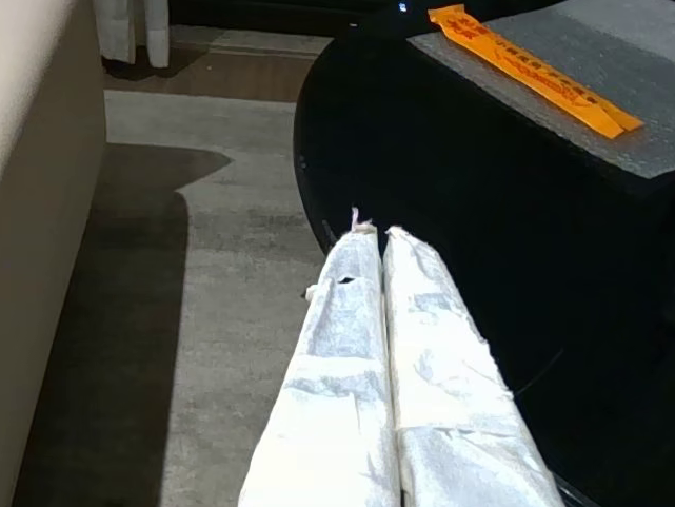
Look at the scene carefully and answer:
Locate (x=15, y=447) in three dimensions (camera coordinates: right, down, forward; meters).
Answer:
(-0.287, 0.172, 0.584)

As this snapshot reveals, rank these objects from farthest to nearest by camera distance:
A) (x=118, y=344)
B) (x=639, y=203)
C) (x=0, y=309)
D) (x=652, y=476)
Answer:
(x=118, y=344) > (x=639, y=203) > (x=0, y=309) > (x=652, y=476)

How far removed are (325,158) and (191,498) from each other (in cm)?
44.9

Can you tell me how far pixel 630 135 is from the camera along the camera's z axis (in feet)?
2.162

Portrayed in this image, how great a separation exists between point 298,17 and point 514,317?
55.51 inches

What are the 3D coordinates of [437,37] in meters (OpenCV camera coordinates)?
(0.110, -0.238, 0.766)

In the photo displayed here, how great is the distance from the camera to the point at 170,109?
1383mm

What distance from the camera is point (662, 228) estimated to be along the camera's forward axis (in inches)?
21.96

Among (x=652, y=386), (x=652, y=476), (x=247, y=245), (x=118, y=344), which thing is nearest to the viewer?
(x=652, y=476)

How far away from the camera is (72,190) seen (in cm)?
75.5

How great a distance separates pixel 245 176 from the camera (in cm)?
125.4

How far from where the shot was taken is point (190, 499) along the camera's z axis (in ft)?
2.534

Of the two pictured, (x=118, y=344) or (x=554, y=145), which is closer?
(x=554, y=145)

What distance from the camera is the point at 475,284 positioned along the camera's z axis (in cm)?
47.3

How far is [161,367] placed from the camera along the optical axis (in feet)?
2.979

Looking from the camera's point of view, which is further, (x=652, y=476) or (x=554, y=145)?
(x=554, y=145)

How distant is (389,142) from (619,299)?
0.231 meters

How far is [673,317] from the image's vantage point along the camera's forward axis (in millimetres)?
476

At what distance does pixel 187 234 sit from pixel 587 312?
0.774m

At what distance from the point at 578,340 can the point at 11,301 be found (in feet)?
1.455

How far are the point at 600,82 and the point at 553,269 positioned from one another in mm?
333

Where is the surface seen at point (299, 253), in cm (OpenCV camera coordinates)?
(-6.4, 0.1, 111.9)
